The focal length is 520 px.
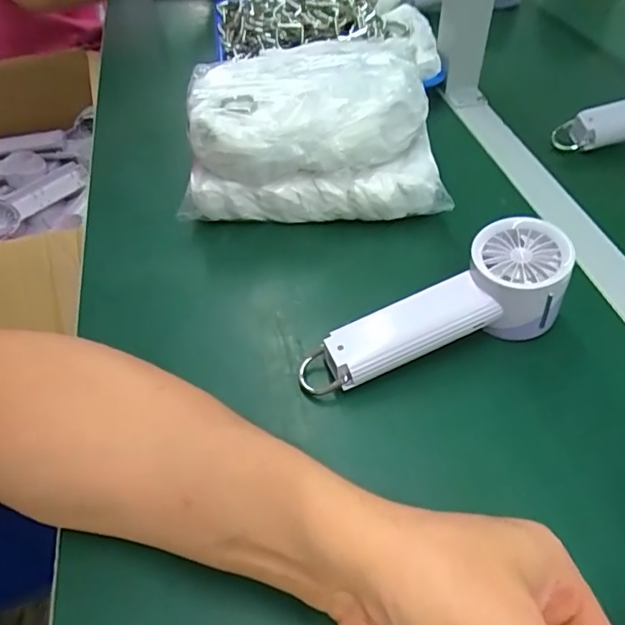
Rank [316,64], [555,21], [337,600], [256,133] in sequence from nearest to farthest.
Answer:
[337,600]
[256,133]
[316,64]
[555,21]

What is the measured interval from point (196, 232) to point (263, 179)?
0.077m

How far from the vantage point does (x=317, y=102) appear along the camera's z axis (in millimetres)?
430

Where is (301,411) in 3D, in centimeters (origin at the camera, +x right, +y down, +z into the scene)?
(-0.7, 6.6, 35.1)

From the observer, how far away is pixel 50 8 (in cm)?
74.0

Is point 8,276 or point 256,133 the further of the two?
point 8,276

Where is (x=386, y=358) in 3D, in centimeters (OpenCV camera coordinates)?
(4.8, 2.9, 34.0)

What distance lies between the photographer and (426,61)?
56.6 centimetres

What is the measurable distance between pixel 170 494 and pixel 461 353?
211 millimetres

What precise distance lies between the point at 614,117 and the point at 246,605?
20.80 inches

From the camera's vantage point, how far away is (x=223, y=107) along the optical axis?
43.7cm

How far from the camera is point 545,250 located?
1.131 ft

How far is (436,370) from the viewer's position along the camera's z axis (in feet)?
1.173

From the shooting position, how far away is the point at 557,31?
1397 millimetres

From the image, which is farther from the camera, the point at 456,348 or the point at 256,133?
the point at 256,133

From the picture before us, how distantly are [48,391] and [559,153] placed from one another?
0.516 m

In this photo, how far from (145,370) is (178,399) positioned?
29 mm

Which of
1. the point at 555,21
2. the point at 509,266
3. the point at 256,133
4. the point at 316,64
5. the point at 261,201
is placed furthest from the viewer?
the point at 555,21

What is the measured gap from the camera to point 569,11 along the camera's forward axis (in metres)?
1.348

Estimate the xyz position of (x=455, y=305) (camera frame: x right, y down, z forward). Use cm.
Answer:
(9.5, -0.5, 34.9)

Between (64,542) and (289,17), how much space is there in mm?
588

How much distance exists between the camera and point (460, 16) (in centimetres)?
53.2

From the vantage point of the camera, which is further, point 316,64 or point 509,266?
point 316,64
